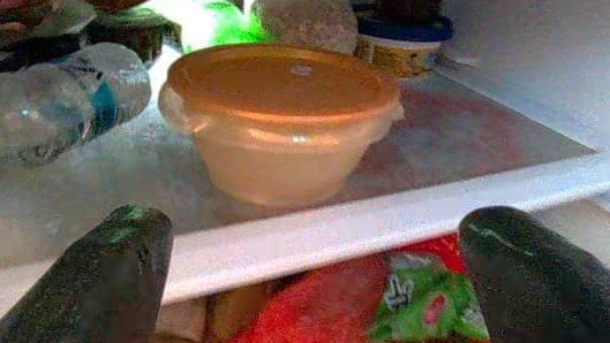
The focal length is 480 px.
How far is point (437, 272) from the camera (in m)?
0.341
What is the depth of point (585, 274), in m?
0.069
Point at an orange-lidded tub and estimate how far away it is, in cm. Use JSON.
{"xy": [281, 120], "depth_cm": 21.8}
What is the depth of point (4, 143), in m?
0.247
